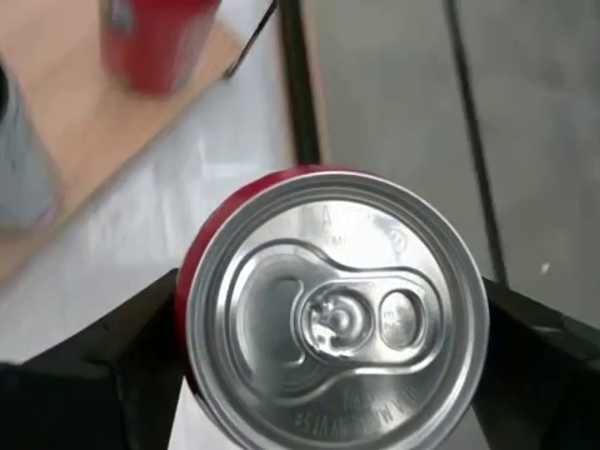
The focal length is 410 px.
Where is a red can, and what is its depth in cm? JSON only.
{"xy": [155, 30], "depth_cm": 21.6}
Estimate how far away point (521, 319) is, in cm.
7.6
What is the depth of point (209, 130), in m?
0.357
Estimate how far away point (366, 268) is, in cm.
7.9
